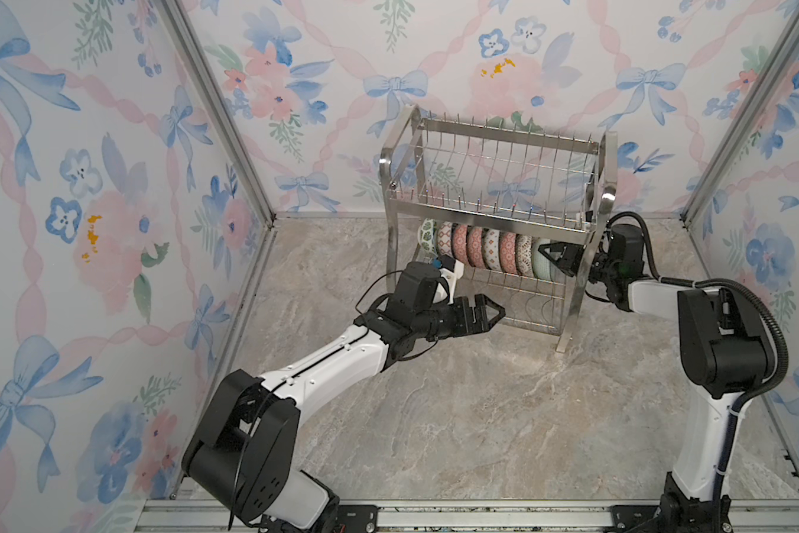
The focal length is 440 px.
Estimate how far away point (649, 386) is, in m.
0.924
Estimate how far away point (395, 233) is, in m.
0.882
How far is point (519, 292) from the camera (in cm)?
104.2
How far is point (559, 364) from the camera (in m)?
0.958
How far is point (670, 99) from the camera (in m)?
1.002
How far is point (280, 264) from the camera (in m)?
1.127
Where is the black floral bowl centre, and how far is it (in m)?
(460, 233), 1.023 m
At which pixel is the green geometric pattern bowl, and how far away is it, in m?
(491, 236), 1.017 m
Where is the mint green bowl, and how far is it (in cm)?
(543, 268), 99.1 cm
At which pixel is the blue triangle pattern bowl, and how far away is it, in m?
(444, 229), 1.027 m
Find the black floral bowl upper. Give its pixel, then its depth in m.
(508, 257), 0.999 m
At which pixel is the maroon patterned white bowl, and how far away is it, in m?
(524, 242), 1.006 m
